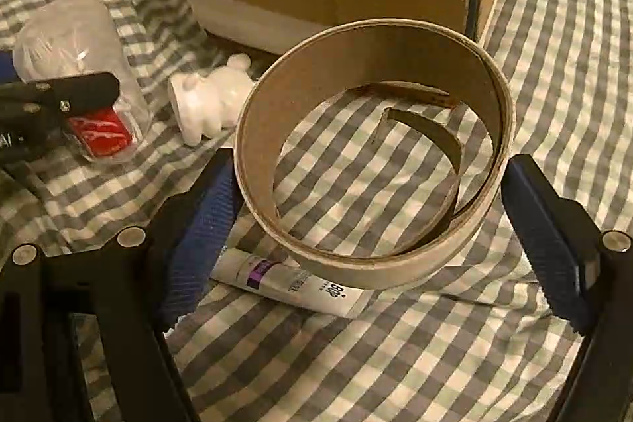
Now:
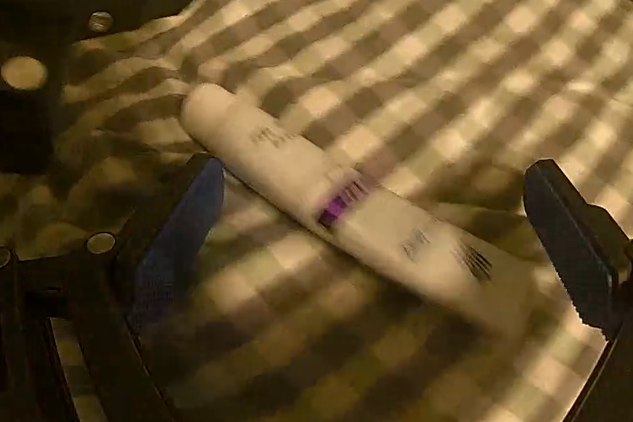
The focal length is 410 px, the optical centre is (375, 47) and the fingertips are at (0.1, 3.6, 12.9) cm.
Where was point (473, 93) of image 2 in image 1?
[328, 202]
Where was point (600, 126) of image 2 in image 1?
[412, 202]
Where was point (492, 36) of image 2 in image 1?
[335, 166]
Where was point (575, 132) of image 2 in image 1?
[395, 210]
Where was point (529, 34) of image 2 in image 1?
[358, 158]
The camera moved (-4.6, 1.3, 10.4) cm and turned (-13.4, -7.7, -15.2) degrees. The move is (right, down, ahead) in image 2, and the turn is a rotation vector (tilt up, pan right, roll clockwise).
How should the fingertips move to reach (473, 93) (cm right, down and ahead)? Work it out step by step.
In image 1: (328, 202)
Lens distortion: too large to triangulate
Estimated depth ≈ 13.9 cm
Right of the camera = (x - centre x) × depth / focal length = (473 - 375) × 13.9 / 410 = 3.3 cm
Down from the camera = (y - centre y) × depth / focal length = (93 - 47) × 13.9 / 410 = 1.6 cm
Offset = (right, down, depth) - fingertips = (3.3, 1.6, 13.9) - (0.1, 3.6, 12.9) = (3.2, -2.0, 1.0) cm
Between the fingers? maybe
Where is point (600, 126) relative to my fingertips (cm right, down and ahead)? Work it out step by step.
In image 1: (412, 202)
Lens distortion: too large to triangulate
Estimated depth ≈ 12.8 cm
Right of the camera ≈ 8.0 cm
Down from the camera ≈ 2.8 cm
Offset = (right, down, depth) - fingertips = (8.0, 2.8, 12.8) - (0.1, 3.6, 12.9) = (7.9, -0.8, -0.1) cm
Between the fingers? no
